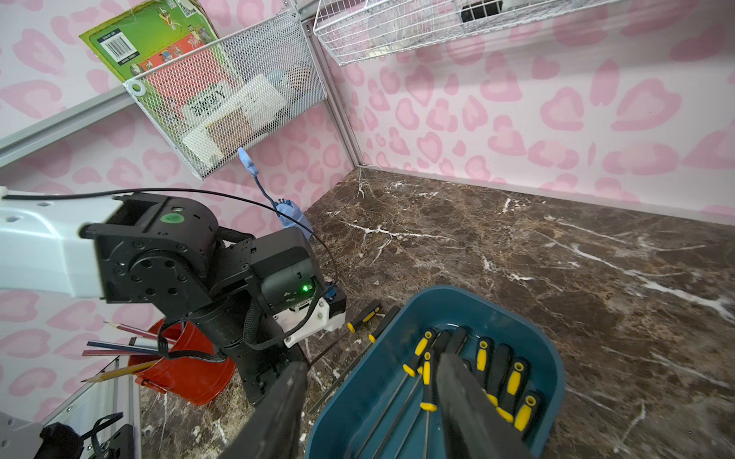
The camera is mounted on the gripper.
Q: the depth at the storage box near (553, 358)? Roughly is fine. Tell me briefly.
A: From where the picture was taken, the storage box near (553, 358) is about 23 centimeters away.
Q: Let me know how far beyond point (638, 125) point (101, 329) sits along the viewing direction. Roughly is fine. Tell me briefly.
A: Along the optical axis, point (101, 329) is offset behind point (638, 125) by 21 centimeters.
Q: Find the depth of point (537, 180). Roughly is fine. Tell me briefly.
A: Point (537, 180) is at a depth of 49 centimeters.
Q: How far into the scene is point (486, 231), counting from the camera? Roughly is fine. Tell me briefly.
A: The distance between the lens and point (486, 231) is 45 centimeters.
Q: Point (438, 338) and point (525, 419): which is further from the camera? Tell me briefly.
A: Between point (438, 338) and point (525, 419), the one lying at greater depth is point (438, 338).
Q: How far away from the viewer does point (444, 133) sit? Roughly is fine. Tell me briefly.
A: From the lens, point (444, 133) is about 57 centimeters away.
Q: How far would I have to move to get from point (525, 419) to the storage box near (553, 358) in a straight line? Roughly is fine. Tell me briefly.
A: From point (525, 419) to the storage box near (553, 358) it is 7 centimeters.
